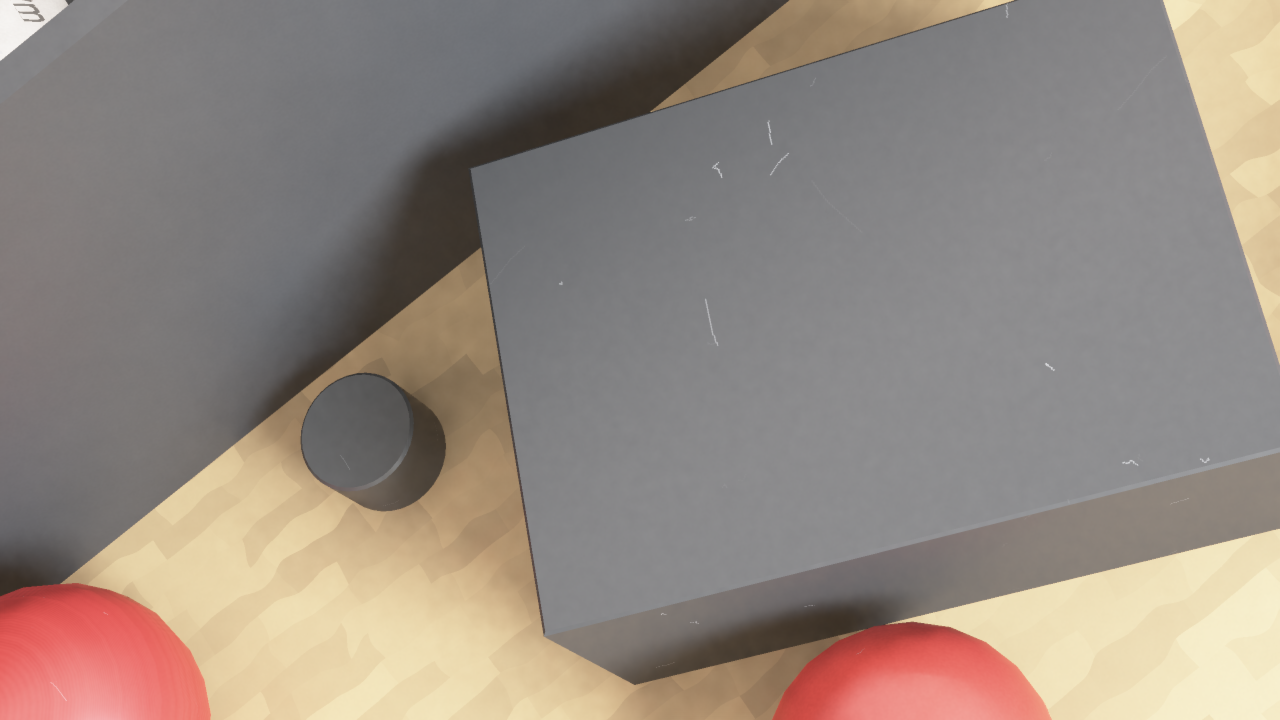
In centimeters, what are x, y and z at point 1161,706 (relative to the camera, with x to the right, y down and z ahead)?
(12.5, 8.3, 46.8)

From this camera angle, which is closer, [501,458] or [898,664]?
[898,664]

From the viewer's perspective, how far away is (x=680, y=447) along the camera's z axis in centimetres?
44.7

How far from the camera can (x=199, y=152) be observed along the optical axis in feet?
1.502

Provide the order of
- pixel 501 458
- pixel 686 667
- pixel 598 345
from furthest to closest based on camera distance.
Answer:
pixel 501 458 → pixel 686 667 → pixel 598 345

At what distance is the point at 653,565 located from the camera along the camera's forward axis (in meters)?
0.440

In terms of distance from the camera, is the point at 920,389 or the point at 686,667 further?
the point at 686,667

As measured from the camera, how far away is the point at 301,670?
1.761 feet

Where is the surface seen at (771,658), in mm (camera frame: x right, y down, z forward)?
(34, 76, 499)

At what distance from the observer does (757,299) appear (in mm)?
452

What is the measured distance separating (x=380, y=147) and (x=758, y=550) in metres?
0.148

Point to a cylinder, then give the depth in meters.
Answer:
(373, 442), 0.524 meters

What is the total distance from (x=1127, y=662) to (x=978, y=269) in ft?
0.355

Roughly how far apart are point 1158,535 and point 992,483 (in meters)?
0.058

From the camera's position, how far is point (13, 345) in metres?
0.472

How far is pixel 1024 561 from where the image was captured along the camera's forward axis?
457 mm

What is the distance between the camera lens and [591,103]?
53.8cm

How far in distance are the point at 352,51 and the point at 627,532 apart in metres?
0.131
